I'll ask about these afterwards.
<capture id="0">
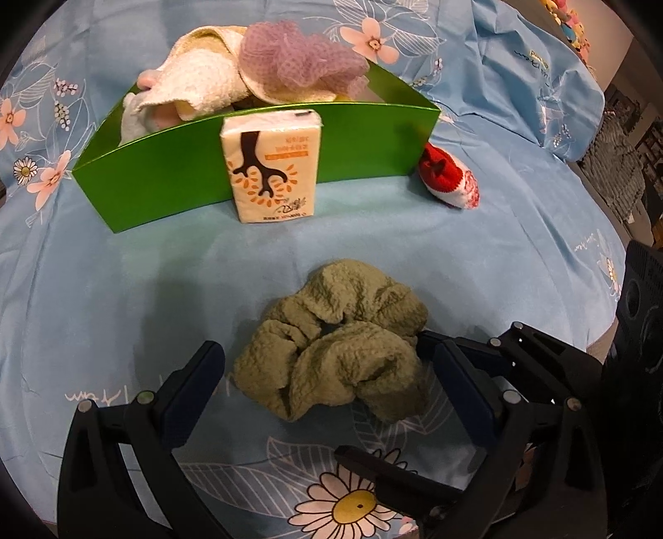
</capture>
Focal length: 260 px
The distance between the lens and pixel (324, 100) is one hundred sixty-four millimetres.
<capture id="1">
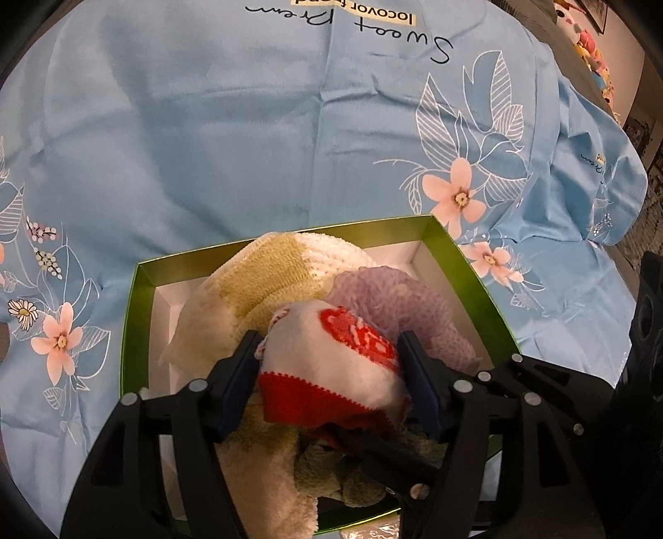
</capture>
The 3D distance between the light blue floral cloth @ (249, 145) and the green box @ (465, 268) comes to one hundred ninety-eight millimetres.
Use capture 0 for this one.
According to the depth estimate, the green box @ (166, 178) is one hundred thirty-three millimetres from the camera.
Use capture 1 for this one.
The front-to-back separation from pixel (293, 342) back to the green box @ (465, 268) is one hundred six millimetres.
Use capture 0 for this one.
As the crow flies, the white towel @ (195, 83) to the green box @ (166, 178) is sixty-six millimetres.
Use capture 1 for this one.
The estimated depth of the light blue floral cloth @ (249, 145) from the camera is one hundred sixty-five millimetres.
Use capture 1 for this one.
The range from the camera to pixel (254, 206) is one hundred ninety-eight millimetres.
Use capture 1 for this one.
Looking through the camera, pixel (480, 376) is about one hundred four millimetres away.
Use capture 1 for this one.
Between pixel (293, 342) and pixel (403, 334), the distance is fifty-one millimetres.
